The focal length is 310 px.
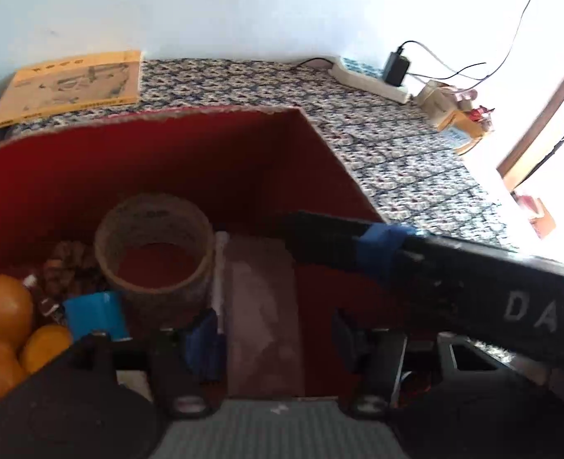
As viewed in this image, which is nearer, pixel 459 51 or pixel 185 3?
pixel 185 3

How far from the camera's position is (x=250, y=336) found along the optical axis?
0.212m

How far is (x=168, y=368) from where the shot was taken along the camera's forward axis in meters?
0.072

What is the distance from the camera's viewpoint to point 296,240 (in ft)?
0.379

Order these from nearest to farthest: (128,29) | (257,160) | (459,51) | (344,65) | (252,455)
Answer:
1. (252,455)
2. (257,160)
3. (128,29)
4. (344,65)
5. (459,51)

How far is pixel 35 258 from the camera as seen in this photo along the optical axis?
191mm

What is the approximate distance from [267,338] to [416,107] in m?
0.619

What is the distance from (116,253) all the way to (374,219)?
0.185 m

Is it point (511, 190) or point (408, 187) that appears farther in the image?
point (511, 190)

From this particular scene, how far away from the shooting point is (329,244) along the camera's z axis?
0.333 feet

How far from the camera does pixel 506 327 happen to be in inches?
1.88

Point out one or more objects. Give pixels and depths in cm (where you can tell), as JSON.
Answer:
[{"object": "clear plastic case", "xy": [263, 315]}, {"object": "red cardboard box", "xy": [64, 179], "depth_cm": 16.2}, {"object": "yellow book", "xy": [69, 83], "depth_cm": 34.7}, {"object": "brown tape roll", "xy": [154, 254], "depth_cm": 23.9}, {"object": "blue block", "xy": [95, 315], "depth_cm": 15.2}, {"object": "small open carton", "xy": [452, 118], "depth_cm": 61.2}]

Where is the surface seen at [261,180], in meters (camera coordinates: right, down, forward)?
(-0.016, -0.040, 0.246)

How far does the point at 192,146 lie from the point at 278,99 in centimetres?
31.0

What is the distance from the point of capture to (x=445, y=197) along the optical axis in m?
0.424

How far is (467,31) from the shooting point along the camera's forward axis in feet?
1.919

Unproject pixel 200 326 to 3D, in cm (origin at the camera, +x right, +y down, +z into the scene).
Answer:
(-3.3, 3.8, 11.6)

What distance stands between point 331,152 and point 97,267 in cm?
17.4
